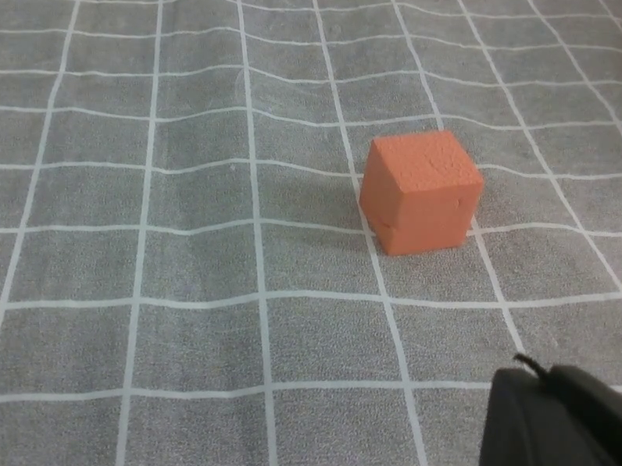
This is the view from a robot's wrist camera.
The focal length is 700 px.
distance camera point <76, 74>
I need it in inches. 14.9 inches.
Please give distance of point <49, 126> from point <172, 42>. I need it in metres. 0.106 metres.
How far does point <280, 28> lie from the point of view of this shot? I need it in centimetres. 44.2 centimetres.
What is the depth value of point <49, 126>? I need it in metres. 0.342 metres.
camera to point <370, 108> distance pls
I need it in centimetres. 38.4 centimetres.
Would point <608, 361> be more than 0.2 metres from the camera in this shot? Yes.
